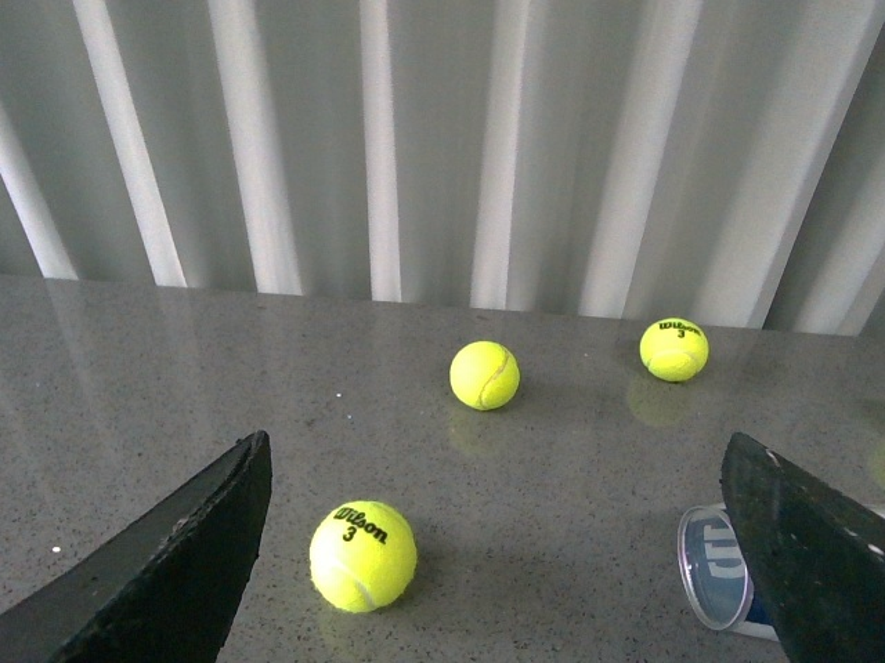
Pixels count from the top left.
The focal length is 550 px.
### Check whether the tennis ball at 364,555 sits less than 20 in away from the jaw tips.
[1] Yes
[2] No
1

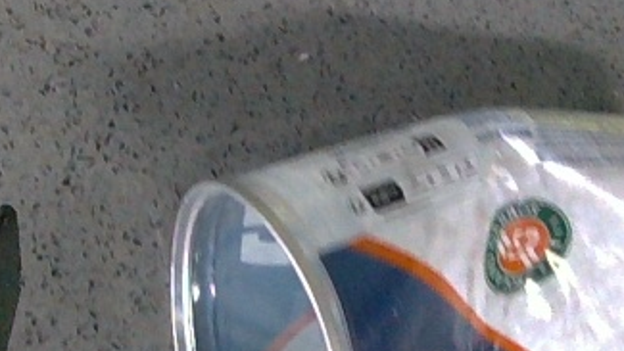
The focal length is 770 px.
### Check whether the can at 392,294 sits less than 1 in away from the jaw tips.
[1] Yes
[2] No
2

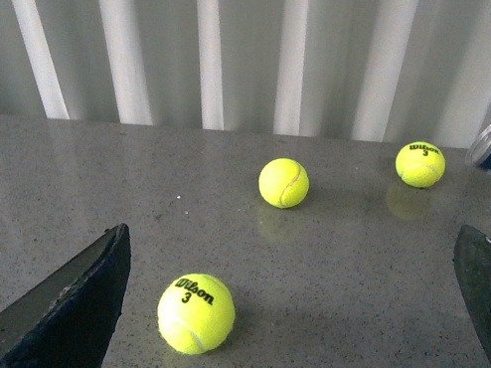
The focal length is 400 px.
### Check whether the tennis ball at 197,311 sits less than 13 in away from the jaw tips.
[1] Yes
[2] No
1

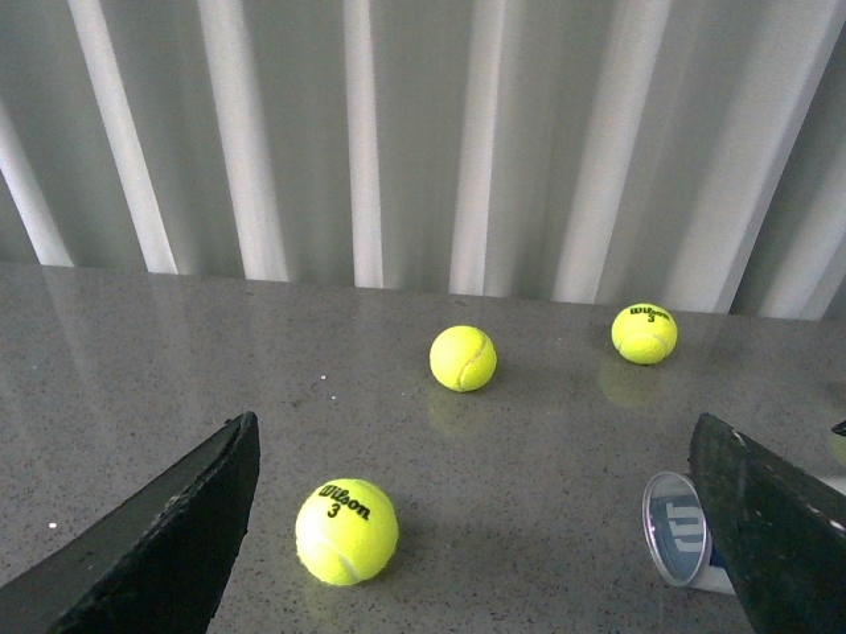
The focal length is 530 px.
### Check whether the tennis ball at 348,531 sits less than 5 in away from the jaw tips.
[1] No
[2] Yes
1

